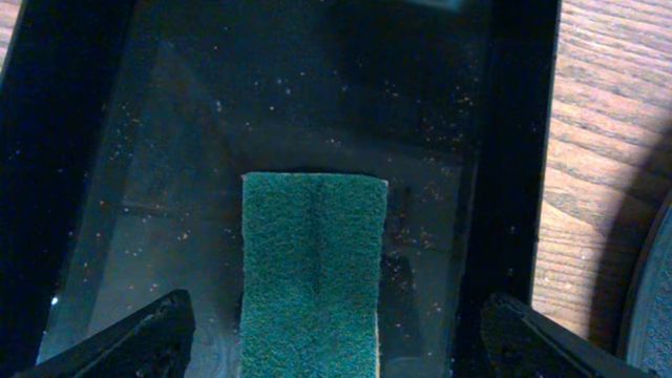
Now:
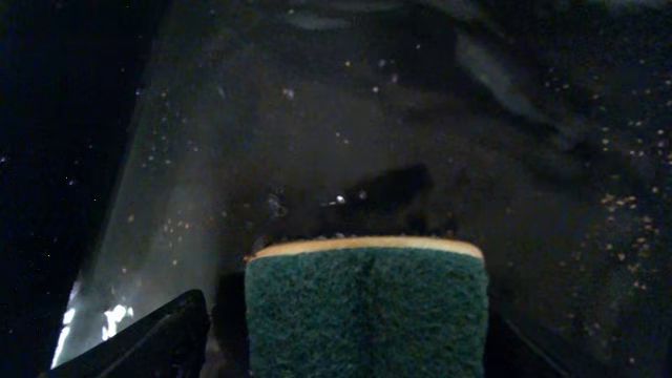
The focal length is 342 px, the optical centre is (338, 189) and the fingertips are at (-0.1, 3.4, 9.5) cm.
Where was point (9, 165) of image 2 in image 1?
[24, 158]
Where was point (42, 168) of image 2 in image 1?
[43, 161]
